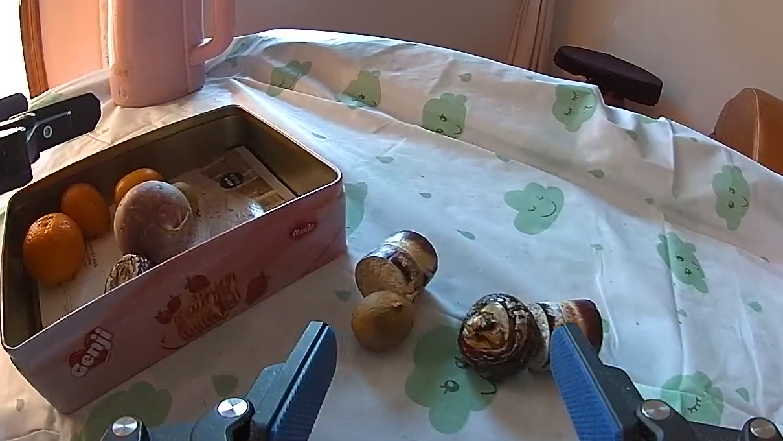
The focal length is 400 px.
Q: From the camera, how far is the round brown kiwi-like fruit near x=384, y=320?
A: 16.6 centimetres
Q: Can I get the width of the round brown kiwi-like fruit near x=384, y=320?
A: 2.9 centimetres
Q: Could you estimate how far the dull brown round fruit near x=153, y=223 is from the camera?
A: 16.5 centimetres
